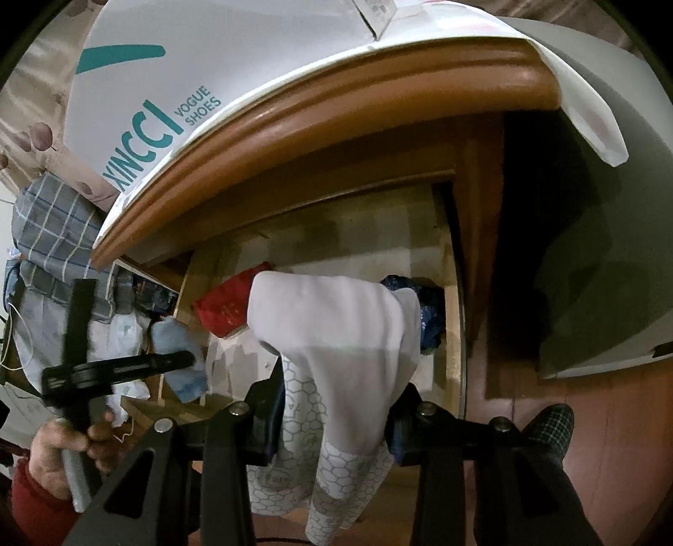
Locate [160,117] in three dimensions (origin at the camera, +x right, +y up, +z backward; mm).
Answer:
(-106, 107, -107)

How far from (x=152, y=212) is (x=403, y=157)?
16.0cm

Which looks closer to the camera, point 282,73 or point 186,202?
point 282,73

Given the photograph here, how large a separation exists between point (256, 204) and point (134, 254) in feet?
0.76

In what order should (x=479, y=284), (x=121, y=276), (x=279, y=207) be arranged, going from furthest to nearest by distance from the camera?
(x=121, y=276) > (x=479, y=284) > (x=279, y=207)

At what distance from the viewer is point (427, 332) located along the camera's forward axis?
0.660ft

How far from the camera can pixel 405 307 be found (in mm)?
91

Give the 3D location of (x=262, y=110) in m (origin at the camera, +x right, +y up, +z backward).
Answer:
(-0.028, 0.072, -0.082)

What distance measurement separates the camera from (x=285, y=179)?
0.15 meters

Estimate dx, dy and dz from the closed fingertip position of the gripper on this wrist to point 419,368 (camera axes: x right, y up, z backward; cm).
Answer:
(8.0, -3.6, -9.3)

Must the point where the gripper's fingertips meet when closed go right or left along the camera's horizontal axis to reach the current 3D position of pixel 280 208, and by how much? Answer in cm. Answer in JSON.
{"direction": "left", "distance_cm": 3.7}

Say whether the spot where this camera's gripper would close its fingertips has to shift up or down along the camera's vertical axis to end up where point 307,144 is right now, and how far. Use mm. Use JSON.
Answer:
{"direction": "up", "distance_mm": 92}

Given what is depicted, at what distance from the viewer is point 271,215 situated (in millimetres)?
183

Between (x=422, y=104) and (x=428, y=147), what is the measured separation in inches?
2.08

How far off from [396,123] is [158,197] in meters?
0.14

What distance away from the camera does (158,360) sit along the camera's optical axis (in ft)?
0.63

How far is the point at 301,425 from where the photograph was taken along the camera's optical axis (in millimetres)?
82

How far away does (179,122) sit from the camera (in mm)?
112

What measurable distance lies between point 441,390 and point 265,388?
0.577 feet

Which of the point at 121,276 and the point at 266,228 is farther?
the point at 121,276

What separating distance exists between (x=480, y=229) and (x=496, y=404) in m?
0.36

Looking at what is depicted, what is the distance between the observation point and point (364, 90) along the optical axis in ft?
0.22

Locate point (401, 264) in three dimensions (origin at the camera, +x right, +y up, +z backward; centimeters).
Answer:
(7.5, 2.7, -27.3)

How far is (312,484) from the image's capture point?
0.292 ft

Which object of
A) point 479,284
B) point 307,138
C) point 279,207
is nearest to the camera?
point 307,138

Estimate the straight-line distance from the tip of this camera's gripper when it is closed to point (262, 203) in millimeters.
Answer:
115

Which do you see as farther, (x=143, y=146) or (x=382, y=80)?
(x=143, y=146)
